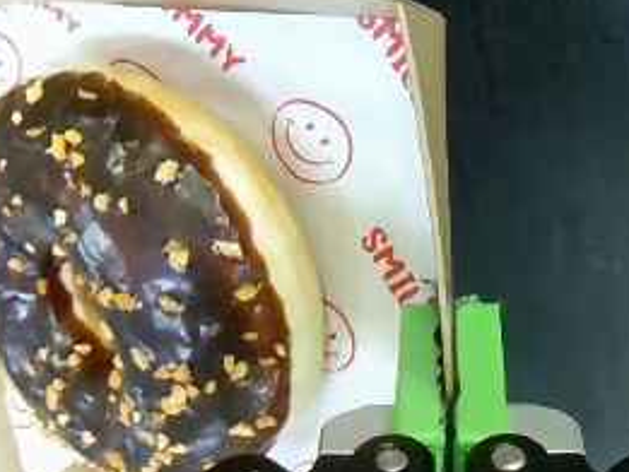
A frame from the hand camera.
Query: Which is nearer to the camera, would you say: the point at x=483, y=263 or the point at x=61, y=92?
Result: point at x=61, y=92
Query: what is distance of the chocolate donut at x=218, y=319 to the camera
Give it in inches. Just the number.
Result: 6.4
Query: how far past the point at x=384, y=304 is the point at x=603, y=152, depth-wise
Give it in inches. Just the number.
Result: 2.1
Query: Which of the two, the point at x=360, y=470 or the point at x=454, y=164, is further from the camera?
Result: point at x=454, y=164
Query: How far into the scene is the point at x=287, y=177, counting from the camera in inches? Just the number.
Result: 6.3
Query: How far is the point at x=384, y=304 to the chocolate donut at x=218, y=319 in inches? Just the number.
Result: 1.2
